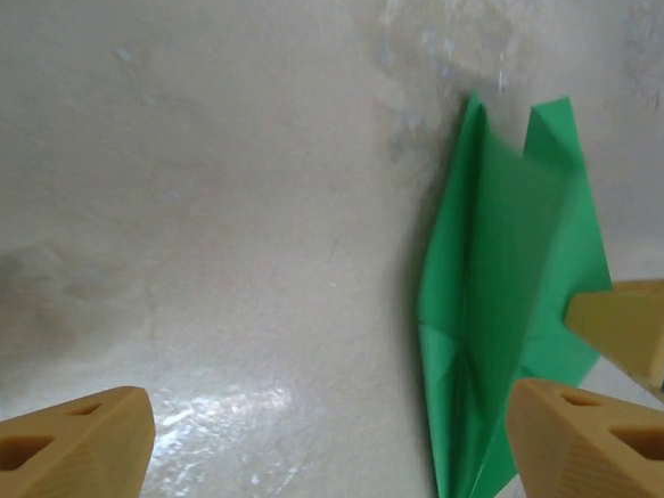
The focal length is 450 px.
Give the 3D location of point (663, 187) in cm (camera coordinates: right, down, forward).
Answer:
(24.8, -4.6, 33.4)

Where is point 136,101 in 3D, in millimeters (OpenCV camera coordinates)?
(-49, -37, 109)

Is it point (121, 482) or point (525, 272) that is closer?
point (121, 482)

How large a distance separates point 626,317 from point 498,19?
5.22 inches

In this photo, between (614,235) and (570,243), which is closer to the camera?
(570,243)

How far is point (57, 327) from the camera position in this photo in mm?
106

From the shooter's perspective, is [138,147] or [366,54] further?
[366,54]

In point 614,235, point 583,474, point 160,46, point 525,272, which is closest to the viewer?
point 583,474

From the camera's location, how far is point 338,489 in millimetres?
174

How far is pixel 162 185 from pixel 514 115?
0.538 feet

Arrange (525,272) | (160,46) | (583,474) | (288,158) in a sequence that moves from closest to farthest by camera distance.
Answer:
(583,474), (160,46), (288,158), (525,272)

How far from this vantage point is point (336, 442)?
16.9 cm

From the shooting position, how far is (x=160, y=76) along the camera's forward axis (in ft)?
0.364

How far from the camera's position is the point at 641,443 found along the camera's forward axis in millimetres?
74

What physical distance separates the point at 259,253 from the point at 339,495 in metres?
0.106

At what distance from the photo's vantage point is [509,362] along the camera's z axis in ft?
0.573

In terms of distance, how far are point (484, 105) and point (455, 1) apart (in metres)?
0.043

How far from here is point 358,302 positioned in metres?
0.164

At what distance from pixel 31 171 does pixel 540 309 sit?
0.188 m

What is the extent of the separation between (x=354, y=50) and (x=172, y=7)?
0.060 m

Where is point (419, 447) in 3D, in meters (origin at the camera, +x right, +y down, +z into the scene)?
(0.039, 0.089, 0.201)

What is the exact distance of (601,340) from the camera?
17.9cm

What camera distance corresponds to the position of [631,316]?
17.3 cm
